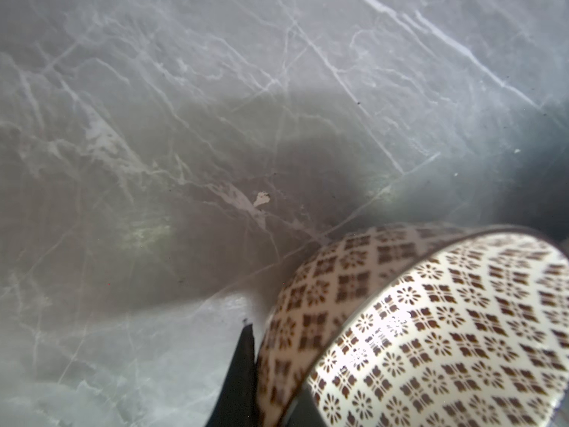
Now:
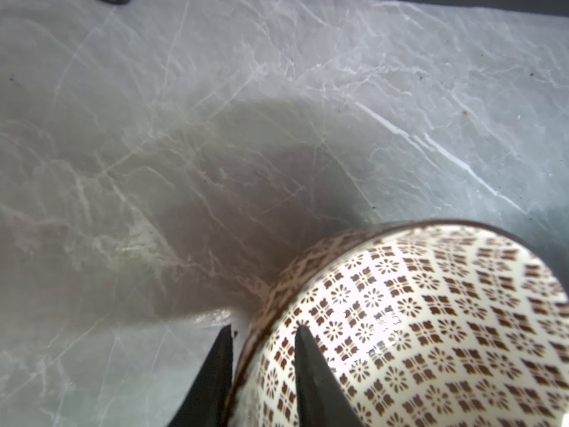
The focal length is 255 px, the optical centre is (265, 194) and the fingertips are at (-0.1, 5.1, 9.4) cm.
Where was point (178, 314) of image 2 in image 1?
[149, 226]
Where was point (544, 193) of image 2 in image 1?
[562, 84]
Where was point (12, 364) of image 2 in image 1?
out of view
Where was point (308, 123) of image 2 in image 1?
[276, 2]
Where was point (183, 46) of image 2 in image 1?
out of view
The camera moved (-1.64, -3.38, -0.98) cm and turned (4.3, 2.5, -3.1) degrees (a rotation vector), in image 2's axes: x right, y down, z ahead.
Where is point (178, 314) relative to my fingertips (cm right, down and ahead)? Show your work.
In image 1: (149, 226)
Lens distortion: small
Corrected for the turn = (149, 226) rotated by (-4.3, -2.5, 3.1) degrees = (132, 240)
Disparity in y = 240 - 314 = -74 px
Pixels from centre = 240 - 194 = 46 px
Depth = (focal length * move down - pixels from centre * move ahead) / disparity = (255 * (-3.38) - 46 * (-0.98)) / (-74) = (-861.9 - (-45.08)) / (-74) = -816.82 / (-74) = 11.0 cm
Right of the camera ≈ -3.8 cm
Down from the camera ≈ 4.8 cm
From the fingertips = (right, down, depth) - fingertips = (-3.8, 4.8, 11.0) - (-0.1, 5.1, 9.4) = (-3.7, -0.3, 1.6) cm
Between the fingers? no
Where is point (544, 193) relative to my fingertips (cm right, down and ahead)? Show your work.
In image 1: (562, 84)
Lens distortion: small, but non-square pixels can throw off triangulation
Depth ≈ 14.9 cm
Right of the camera = (x - centre x) * depth / focal length = (544 - 265) * 14.9 / 255 = 16.3 cm
Down from the camera = (y - centre y) * depth / focal length = (193 - 194) * 14.9 / 255 = -0.1 cm
From the fingertips = (right, down, depth) - fingertips = (16.3, -0.1, 14.9) - (-0.1, 5.1, 9.4) = (16.4, -5.2, 5.5) cm
Between the fingers? no
